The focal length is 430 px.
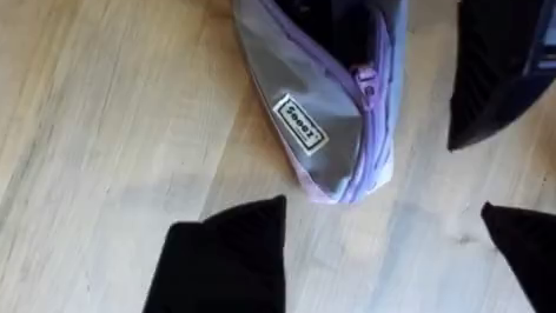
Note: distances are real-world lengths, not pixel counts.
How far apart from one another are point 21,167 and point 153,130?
0.098 m

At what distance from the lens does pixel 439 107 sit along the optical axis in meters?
0.337

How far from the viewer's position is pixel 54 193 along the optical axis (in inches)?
12.50

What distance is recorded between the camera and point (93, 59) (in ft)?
1.067

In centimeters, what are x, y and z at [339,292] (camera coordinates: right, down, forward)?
(4.7, 10.4, 32.4)

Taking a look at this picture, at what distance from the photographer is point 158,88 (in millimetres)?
327

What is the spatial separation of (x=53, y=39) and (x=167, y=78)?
0.087 metres

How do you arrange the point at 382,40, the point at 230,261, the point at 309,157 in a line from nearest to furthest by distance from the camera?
1. the point at 230,261
2. the point at 382,40
3. the point at 309,157

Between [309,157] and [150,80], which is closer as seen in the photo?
[309,157]

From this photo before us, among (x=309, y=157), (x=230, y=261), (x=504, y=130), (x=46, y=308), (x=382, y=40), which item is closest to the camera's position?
(x=230, y=261)

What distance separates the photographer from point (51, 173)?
0.318m

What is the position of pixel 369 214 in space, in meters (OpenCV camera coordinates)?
(0.071, 0.045, 0.329)

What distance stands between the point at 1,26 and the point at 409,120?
313 mm

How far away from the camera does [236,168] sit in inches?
12.83

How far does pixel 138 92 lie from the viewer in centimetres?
32.6

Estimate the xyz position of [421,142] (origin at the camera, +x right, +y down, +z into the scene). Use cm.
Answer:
(11.3, -1.1, 33.5)

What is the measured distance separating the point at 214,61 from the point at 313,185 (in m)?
0.121

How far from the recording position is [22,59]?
322 mm

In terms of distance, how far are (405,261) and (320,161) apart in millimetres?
117

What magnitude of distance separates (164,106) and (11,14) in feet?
0.424

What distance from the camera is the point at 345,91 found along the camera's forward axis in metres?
0.241

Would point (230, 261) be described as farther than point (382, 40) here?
No

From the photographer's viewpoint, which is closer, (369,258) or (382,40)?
(382,40)
